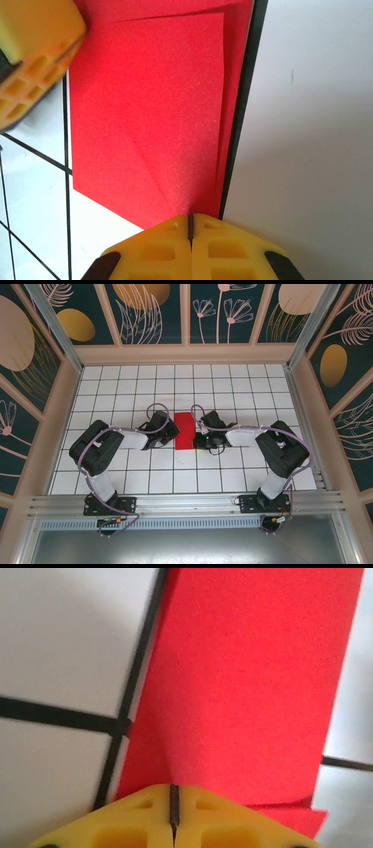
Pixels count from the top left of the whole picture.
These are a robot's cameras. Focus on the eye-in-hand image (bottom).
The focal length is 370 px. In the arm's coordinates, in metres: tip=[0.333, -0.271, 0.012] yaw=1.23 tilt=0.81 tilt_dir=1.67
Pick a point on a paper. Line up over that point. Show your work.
Paper: pixel (255, 627)
Spot straight below the gripper: (166, 799)
Gap right in the picture ≈ 0.034 m
Gap up in the picture ≈ 0.043 m
Picture right, in the arm's axes = (cos(yaw), sin(yaw)) = (cos(1.23), sin(1.23)) = (0.334, 0.942)
Picture up, in the arm's axes = (-sin(yaw), cos(yaw)) = (-0.942, 0.334)
Move = gap right × picture right + gap up × picture up = 0.034 × (0.334, 0.942) + 0.043 × (-0.942, 0.334) = (-0.029, 0.046) m
Target = tip + move = (0.333, -0.271) + (-0.029, 0.046) = (0.304, -0.225) m
Distance to move = √((-0.029)² + 0.046²) = 0.054 m
Lined up already (within 0.02 m)? 0.054 ≥ 0.02, so no
